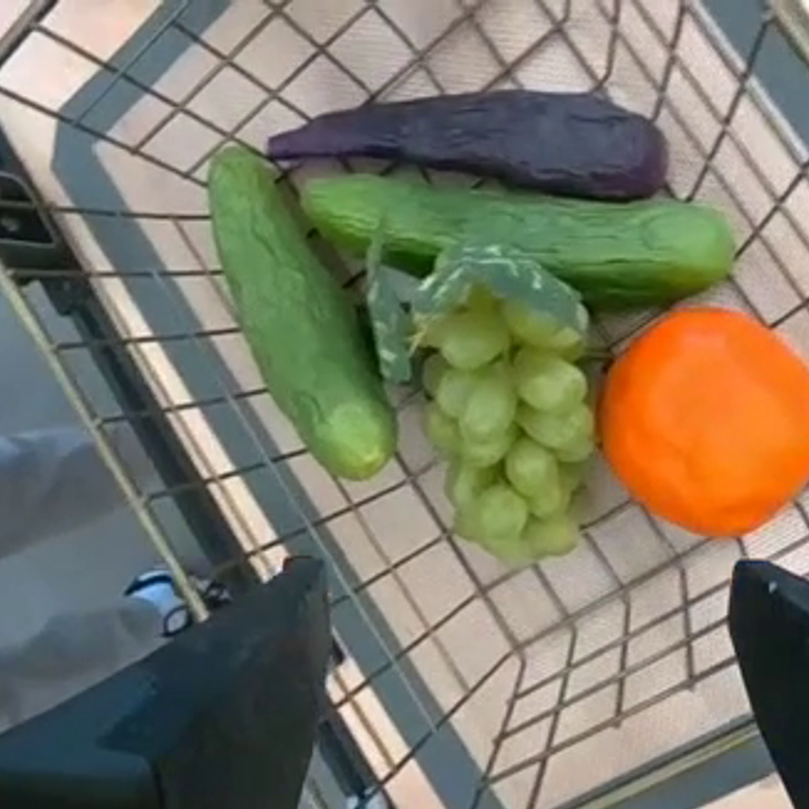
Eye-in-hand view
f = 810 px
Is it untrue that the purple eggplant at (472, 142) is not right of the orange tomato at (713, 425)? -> no
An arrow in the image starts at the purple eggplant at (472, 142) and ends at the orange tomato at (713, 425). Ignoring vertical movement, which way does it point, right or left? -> right
